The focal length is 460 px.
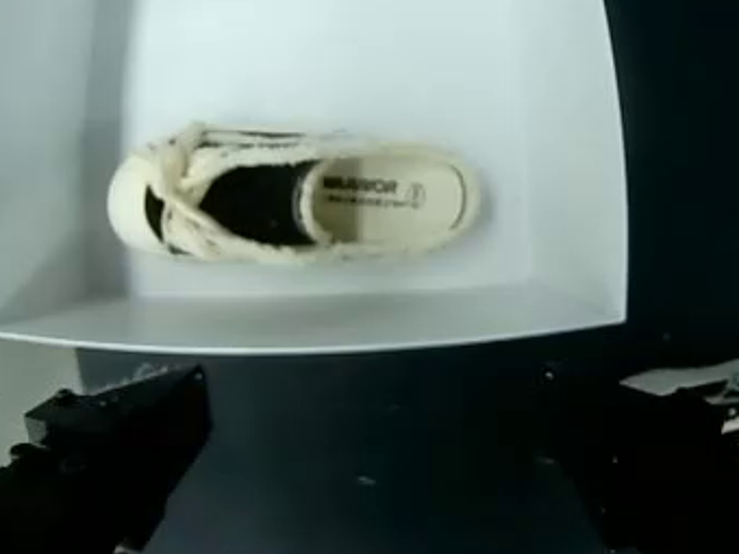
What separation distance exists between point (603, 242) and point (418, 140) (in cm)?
16.4

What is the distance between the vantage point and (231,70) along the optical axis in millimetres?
321

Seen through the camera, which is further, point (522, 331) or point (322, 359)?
point (322, 359)

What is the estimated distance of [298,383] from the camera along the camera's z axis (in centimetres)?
35.8

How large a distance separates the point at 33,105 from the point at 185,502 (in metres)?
0.37

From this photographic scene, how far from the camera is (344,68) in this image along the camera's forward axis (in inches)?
12.67

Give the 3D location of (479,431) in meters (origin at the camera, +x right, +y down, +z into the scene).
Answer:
(0.091, 0.132, 0.366)

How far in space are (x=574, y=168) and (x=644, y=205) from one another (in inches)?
5.59

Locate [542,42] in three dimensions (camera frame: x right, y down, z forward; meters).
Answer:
(0.121, -0.159, 0.272)

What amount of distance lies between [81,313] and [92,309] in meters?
0.01

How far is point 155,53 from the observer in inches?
12.53

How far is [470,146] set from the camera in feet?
1.09

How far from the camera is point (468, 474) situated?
1.221ft

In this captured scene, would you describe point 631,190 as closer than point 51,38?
No

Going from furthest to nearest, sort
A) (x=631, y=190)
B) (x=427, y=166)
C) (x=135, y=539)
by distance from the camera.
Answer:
(x=631, y=190) → (x=427, y=166) → (x=135, y=539)

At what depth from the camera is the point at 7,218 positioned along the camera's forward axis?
0.802 ft

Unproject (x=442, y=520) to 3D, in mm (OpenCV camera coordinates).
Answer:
(66, 227, 379)

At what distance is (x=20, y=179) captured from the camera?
25.6 cm

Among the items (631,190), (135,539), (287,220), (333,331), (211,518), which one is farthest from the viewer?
(211,518)

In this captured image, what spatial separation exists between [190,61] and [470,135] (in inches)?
9.15

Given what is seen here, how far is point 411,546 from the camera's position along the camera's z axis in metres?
0.38

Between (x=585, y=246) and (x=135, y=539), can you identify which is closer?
(x=135, y=539)

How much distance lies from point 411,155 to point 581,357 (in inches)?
8.76
